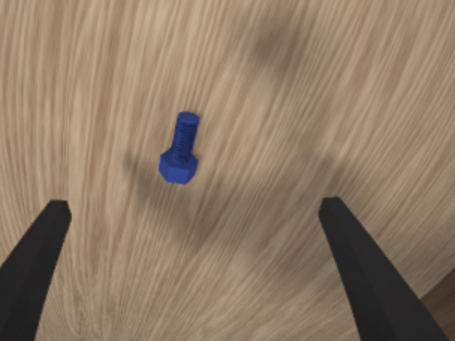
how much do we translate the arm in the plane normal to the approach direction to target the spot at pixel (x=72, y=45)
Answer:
Left: 6.2 centimetres, then up: 4.9 centimetres.
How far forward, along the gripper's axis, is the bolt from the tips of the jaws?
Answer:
Approx. 5.2 centimetres.
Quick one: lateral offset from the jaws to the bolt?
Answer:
Left: 0.8 centimetres.
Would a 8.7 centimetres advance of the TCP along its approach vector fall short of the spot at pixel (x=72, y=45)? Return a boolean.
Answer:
False
